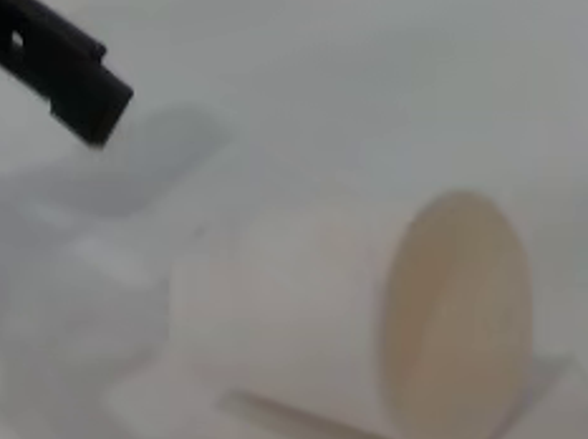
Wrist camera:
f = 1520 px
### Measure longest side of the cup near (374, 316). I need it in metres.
It's 0.103 m long.

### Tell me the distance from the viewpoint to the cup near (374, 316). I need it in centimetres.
Depth: 39.5 cm.

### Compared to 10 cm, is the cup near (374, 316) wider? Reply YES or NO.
NO.

